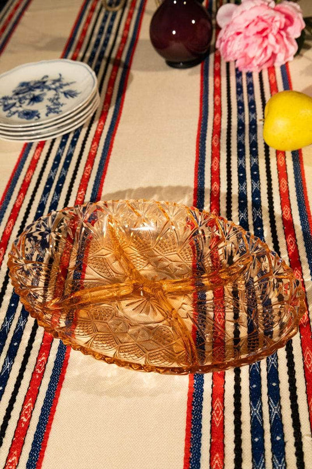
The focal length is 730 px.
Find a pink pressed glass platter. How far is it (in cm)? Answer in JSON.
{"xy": [155, 286], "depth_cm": 69.0}
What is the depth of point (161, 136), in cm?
87.4
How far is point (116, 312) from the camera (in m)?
0.675
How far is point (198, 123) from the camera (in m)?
0.884
